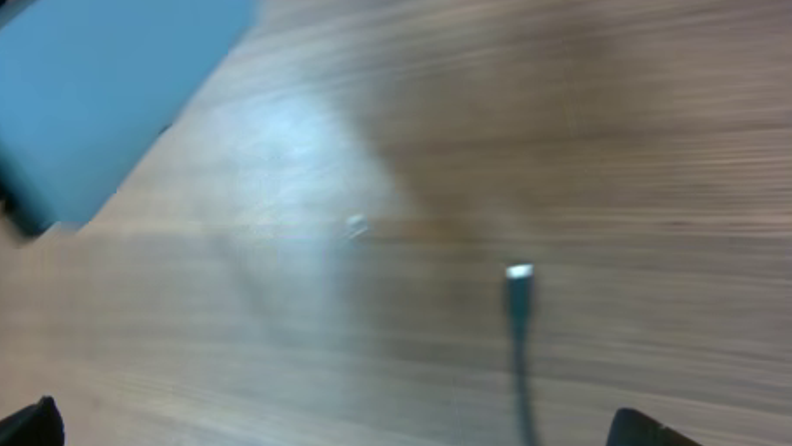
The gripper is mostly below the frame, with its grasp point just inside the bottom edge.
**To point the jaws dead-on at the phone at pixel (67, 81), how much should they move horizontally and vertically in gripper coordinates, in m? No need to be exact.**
left: 0.08m and up: 0.04m

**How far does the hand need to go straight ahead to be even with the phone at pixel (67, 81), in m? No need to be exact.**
0.11m

